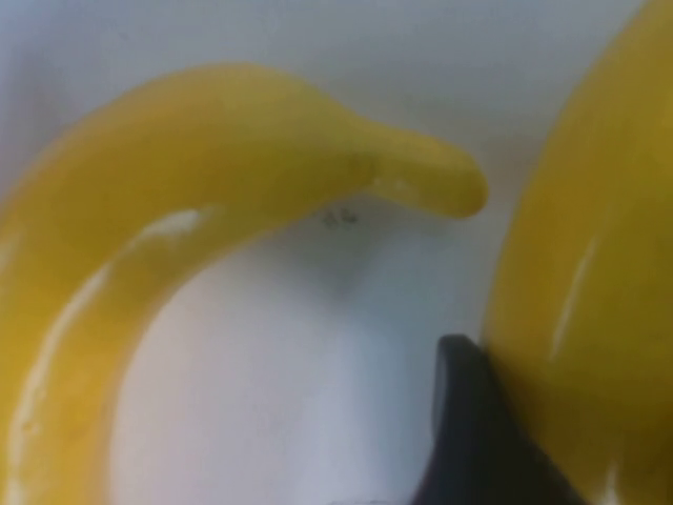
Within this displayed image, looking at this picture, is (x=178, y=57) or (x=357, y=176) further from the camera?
(x=178, y=57)

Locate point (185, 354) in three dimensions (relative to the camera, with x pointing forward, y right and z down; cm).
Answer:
(15.0, -3.4, 2.2)

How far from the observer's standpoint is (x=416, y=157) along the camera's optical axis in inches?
4.44

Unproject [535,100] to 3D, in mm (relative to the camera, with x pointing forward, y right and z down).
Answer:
(130, 43, -33)

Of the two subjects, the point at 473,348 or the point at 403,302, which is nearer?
the point at 473,348

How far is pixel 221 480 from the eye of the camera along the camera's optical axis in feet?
0.518

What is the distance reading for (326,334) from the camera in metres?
0.146

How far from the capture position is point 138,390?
0.503 feet

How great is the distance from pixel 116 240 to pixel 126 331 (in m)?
0.021

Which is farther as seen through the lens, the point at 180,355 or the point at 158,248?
the point at 180,355

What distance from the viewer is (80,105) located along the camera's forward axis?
0.139 meters

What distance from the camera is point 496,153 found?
13.3cm

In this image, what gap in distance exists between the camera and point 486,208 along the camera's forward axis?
13.5 cm

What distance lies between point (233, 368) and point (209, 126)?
0.068m

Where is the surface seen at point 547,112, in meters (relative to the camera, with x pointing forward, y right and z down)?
(0.130, 0.045, -0.030)

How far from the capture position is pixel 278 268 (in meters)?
0.143

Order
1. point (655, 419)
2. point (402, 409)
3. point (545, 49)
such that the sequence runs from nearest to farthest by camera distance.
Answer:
point (655, 419) → point (545, 49) → point (402, 409)

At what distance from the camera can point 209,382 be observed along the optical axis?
15.2cm

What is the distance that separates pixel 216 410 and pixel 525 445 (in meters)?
0.092

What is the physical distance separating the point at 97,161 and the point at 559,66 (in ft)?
0.298

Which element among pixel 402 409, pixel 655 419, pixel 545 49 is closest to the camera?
pixel 655 419

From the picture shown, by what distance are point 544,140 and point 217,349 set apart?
8.6 cm
